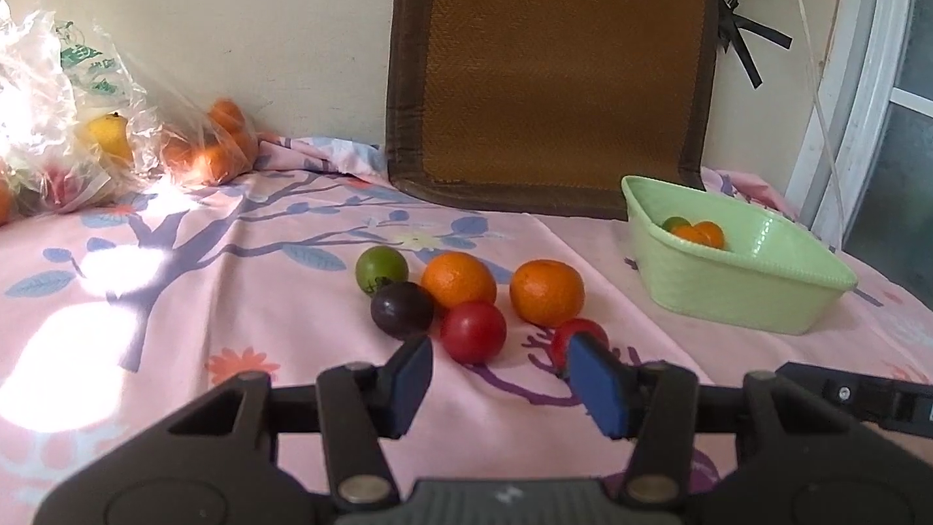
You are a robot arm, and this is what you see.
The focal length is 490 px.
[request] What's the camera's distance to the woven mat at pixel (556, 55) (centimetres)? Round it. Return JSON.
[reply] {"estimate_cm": 48}
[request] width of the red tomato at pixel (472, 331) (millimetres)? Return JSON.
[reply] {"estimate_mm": 30}
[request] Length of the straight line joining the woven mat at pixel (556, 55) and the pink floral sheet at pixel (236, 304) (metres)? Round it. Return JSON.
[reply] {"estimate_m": 0.39}
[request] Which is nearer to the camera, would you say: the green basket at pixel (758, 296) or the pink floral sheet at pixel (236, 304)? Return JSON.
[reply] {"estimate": "pink floral sheet"}
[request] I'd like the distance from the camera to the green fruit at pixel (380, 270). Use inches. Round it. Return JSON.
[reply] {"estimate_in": 9}
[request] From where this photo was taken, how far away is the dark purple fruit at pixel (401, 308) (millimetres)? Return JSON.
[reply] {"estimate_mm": 213}
